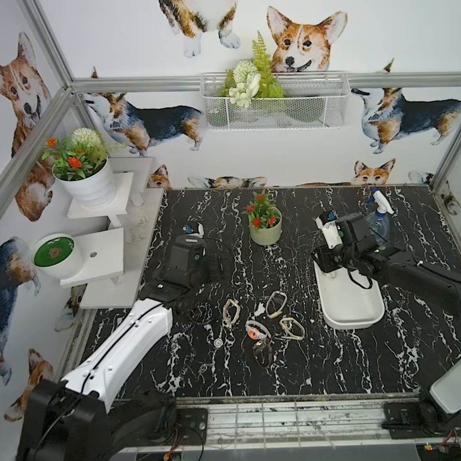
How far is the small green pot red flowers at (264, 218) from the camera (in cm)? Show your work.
Opposite edges: (248, 218), (281, 218)
Real size ≈ 10.3 cm
Apparent size = 281 - 248 = 33 px
Focal length ≈ 330 px
Distance = focal length · real size / apparent size = 330 · 10.3 / 33 = 103.0 cm
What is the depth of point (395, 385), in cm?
81.2
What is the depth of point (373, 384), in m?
0.815
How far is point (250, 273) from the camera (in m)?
1.017
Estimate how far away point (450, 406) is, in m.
0.626
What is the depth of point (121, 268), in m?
0.844
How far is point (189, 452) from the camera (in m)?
0.724
